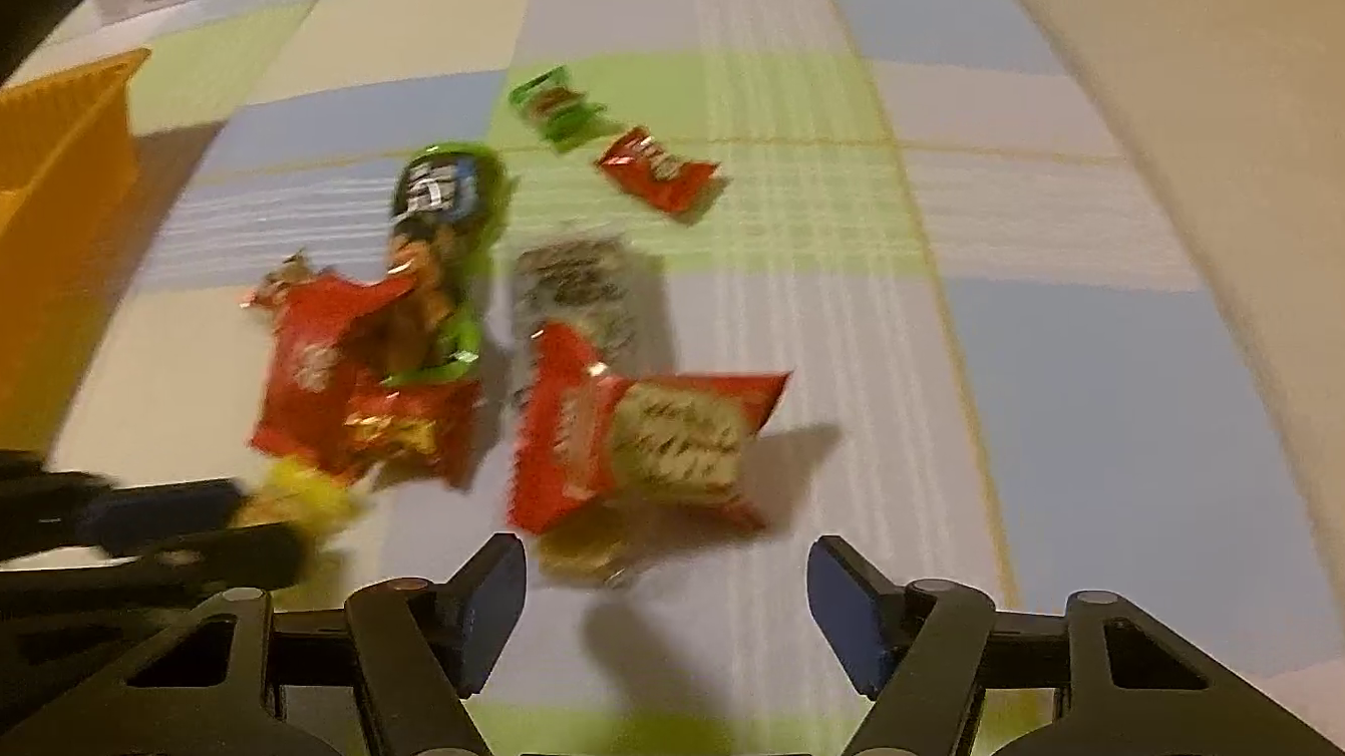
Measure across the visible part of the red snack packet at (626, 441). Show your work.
Actual size ~ 5.4 cm
Edge pixels: (522, 423), (740, 461)
Size in the image = sqrt((740 - 522)**2 + (461 - 423)**2) = 221 px
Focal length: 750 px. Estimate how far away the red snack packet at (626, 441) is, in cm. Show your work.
Depth = focal length * actual size / size in the image = 750 * 5.4 / 221 = 18.3 cm
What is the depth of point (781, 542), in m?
0.20
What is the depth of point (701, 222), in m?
0.27
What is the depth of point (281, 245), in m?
0.28
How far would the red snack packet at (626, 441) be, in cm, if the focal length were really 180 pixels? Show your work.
Depth = focal length * actual size / size in the image = 180 * 5.4 / 221 = 4.4 cm
